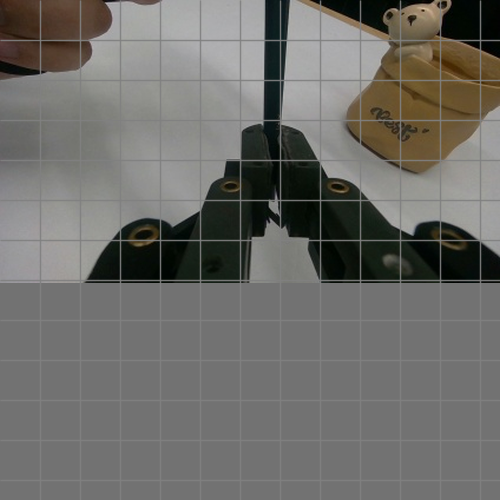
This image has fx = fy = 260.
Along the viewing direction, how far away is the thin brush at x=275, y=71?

3.0 in

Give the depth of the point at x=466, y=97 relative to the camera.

5.8 in

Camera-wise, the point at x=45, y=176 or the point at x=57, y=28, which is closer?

The point at x=57, y=28

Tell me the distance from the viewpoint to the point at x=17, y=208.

5.5 in

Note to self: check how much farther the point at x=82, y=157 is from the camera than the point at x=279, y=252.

1.1 in

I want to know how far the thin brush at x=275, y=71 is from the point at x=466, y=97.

5.4 in

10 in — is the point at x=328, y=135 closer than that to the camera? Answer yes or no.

Yes

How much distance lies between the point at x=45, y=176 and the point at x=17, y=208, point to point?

0.9 in

